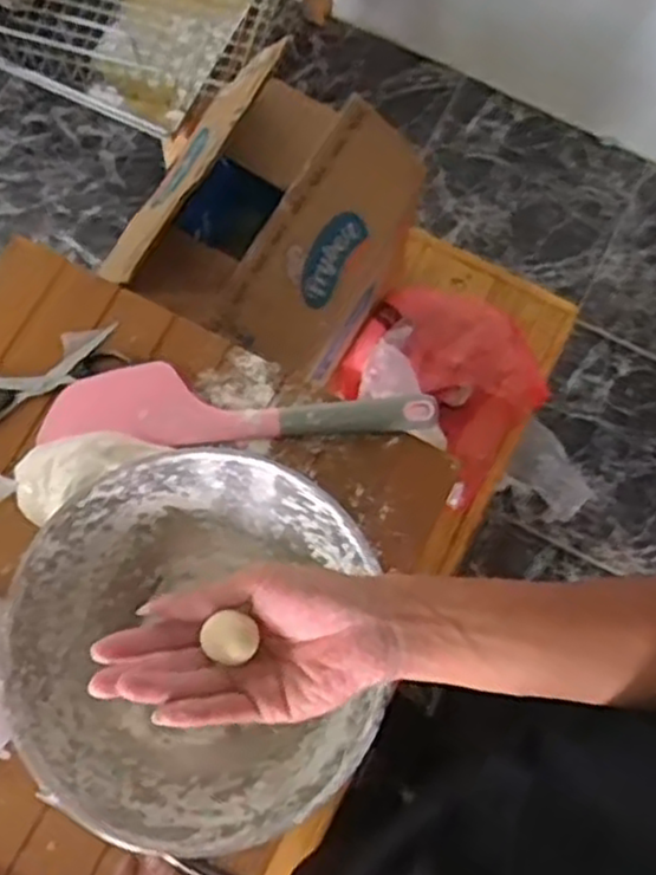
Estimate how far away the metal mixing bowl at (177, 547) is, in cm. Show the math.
Edge pixels: (200, 447), (200, 858)
Physical span: about 29.7 cm
Span in pixels = 858 - 447 = 411 px
Focal length: about 870 px
Depth = focal length * physical span / span in pixels = 870 * 29.7 / 411 = 62.9 cm
